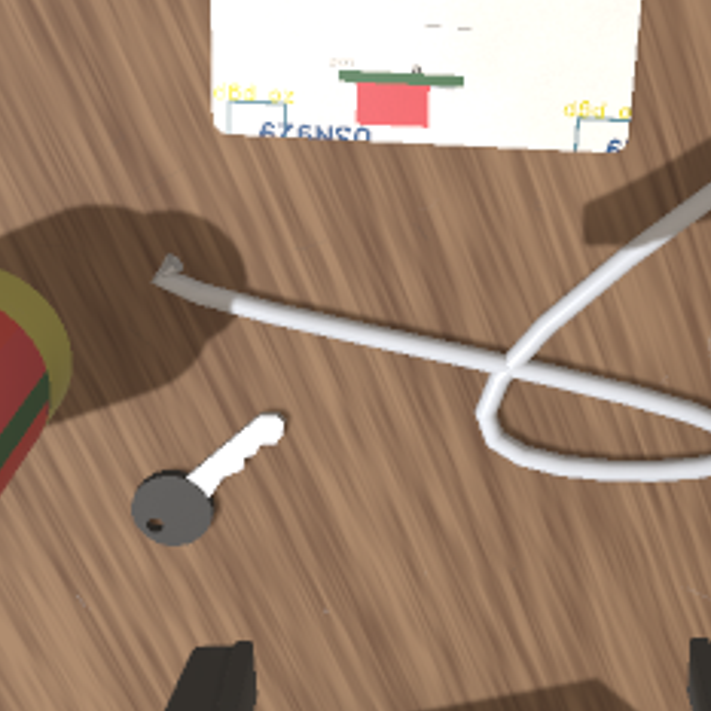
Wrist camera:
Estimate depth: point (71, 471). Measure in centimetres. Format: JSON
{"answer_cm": 29.0}
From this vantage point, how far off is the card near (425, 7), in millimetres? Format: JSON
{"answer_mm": 235}
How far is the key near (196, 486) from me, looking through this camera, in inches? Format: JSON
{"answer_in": 11.2}
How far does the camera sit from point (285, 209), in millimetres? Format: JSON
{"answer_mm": 257}
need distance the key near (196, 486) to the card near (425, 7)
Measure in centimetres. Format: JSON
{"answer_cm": 12.1}
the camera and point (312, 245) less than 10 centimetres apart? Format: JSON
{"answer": false}
